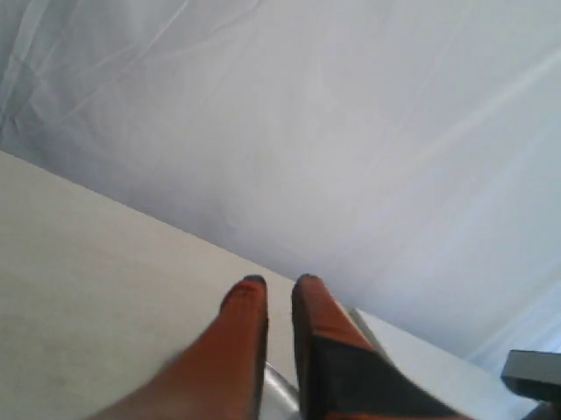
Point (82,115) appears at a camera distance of 734 mm.
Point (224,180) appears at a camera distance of 895 mm.
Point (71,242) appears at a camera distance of 525 mm.
